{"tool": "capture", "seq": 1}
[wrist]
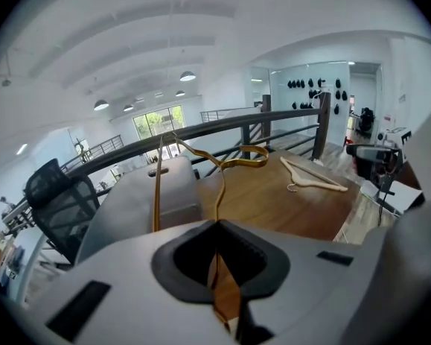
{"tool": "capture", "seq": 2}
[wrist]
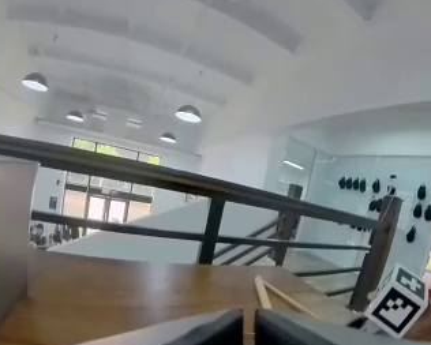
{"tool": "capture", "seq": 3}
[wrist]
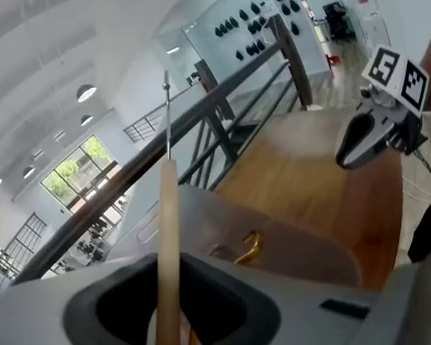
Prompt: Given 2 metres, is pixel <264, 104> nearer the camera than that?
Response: no

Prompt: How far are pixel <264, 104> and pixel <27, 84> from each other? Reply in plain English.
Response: The distance of pixel <264, 104> from pixel <27, 84> is about 5.44 metres.

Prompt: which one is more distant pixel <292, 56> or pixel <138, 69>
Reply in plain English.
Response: Given pixel <292, 56> and pixel <138, 69>, the farther one from the lens is pixel <138, 69>.

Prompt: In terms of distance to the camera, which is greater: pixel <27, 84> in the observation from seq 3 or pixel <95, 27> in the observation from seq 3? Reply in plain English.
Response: Of pixel <27, 84> in the observation from seq 3 and pixel <95, 27> in the observation from seq 3, the camera is farther from pixel <95, 27> in the observation from seq 3.

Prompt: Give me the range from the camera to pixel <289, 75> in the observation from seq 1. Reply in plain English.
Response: The estimated depth of pixel <289, 75> in the observation from seq 1 from the camera is 2.69 metres.

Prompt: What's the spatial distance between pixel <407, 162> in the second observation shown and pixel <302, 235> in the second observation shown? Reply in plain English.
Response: Measured point to point, pixel <407, 162> in the second observation shown and pixel <302, 235> in the second observation shown are 2.85 metres apart.

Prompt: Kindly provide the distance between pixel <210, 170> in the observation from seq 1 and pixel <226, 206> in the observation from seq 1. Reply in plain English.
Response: distance from pixel <210, 170> in the observation from seq 1 to pixel <226, 206> in the observation from seq 1 is roughly 2.10 metres

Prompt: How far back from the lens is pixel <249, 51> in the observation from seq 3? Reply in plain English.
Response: Seen from the camera, pixel <249, 51> in the observation from seq 3 lies at a depth of 3.68 metres.

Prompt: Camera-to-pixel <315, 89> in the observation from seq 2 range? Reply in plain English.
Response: The estimated depth of pixel <315, 89> in the observation from seq 2 from the camera is 2.71 metres.

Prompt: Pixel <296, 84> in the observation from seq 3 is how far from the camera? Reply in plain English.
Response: From the lens, pixel <296, 84> in the observation from seq 3 is about 1.79 metres away.

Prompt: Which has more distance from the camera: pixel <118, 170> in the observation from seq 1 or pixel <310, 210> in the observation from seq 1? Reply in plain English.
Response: Checking pixel <310, 210> in the observation from seq 1 against pixel <118, 170> in the observation from seq 1, the farther from the camera turns out to be pixel <118, 170> in the observation from seq 1.

